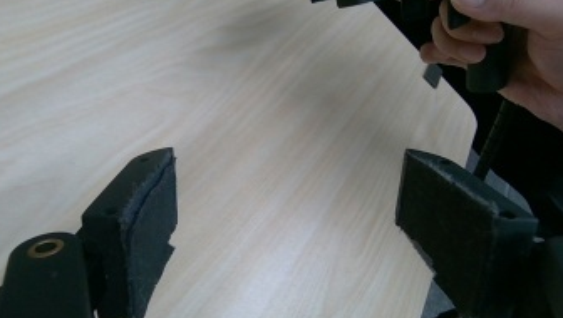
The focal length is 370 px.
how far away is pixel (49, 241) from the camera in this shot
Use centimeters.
Around 6.5 centimeters.
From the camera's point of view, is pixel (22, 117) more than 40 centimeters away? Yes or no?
no
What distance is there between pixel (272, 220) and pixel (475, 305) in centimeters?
They're about 17.1 centimeters apart.
